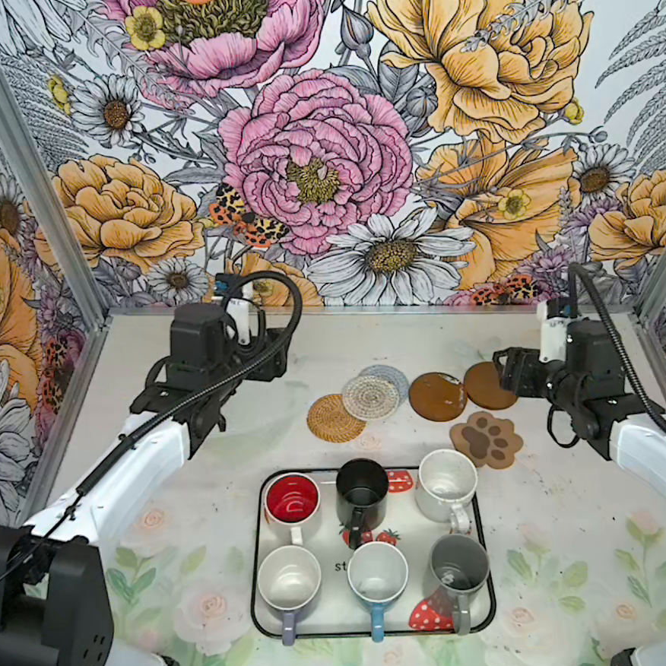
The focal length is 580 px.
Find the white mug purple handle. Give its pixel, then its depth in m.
(290, 578), 0.854 m
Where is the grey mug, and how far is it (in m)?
(460, 565), 0.849 m
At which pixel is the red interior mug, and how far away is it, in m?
(293, 499), 0.931 m
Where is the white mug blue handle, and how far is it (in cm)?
(379, 578), 85.9 cm
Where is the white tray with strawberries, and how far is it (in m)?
(326, 577), 0.877 m
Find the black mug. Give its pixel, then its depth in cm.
(362, 485), 92.1 cm
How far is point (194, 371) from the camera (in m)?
0.659
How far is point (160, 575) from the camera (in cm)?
87.4
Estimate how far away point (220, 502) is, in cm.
94.7
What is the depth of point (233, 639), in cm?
82.0
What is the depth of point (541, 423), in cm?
82.5
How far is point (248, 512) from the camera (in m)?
0.962
